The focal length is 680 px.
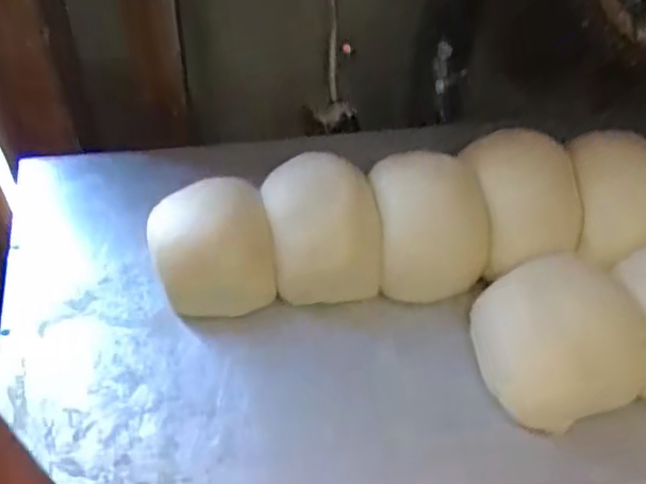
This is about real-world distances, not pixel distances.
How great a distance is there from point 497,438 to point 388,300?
0.15 metres

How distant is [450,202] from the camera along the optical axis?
60.8cm

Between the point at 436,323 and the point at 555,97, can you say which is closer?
the point at 436,323

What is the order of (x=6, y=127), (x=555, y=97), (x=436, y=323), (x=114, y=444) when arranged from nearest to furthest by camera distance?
(x=114, y=444) < (x=436, y=323) < (x=555, y=97) < (x=6, y=127)

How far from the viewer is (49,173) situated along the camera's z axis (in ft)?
2.32

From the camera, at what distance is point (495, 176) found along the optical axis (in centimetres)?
61.6

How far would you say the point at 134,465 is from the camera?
0.49 m

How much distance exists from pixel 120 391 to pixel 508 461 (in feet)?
1.02

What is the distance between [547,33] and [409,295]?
0.963 ft

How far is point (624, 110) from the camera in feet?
2.66

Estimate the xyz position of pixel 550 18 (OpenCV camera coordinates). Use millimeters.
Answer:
(207, -203, 701)

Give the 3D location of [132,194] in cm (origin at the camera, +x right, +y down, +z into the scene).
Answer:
(-18.8, -4.6, 66.0)

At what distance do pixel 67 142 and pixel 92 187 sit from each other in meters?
0.25

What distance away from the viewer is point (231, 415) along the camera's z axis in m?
0.54

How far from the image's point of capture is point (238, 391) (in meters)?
0.55

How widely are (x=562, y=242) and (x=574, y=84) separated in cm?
21.5

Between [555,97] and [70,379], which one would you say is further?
[555,97]

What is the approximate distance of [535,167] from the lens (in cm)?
62.1

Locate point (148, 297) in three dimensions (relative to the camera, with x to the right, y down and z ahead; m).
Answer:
(-0.157, 0.050, 0.593)

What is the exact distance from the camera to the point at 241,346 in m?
0.58

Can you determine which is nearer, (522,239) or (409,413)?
(409,413)

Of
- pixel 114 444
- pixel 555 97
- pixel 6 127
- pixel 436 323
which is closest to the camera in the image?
pixel 114 444

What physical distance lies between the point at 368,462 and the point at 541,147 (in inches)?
12.20
